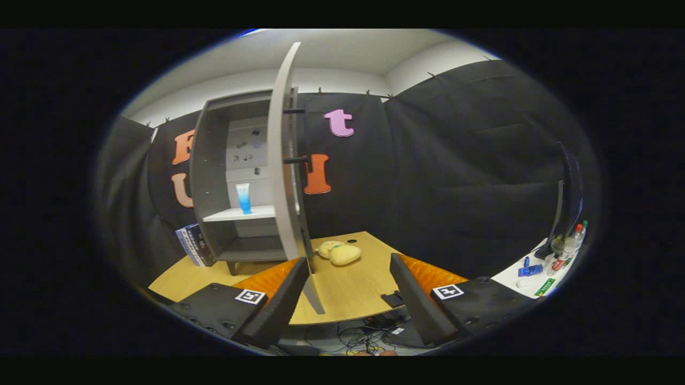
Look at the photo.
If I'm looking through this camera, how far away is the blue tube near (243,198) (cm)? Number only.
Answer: 55.5
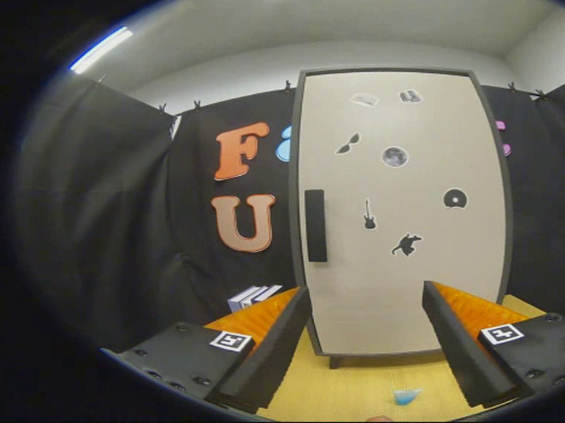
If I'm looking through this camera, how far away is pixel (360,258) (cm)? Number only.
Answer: 38.8
